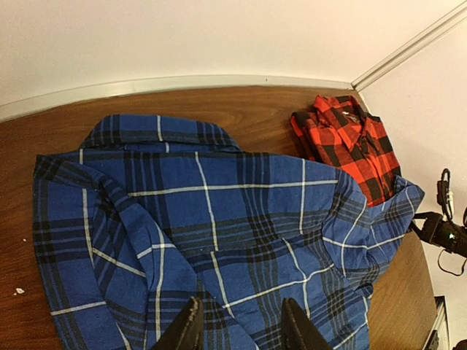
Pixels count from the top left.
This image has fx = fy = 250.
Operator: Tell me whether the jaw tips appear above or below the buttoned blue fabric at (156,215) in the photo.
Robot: below
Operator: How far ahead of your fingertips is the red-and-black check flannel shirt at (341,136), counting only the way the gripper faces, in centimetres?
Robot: 32.4 centimetres
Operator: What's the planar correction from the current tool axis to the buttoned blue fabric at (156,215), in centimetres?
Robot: left 8.0 centimetres; down 3.2 centimetres
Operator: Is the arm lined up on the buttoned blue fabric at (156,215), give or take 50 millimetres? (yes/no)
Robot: no
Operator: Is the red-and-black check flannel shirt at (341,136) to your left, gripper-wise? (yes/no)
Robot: no
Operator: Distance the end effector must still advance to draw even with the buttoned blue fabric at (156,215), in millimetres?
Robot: 123 millimetres
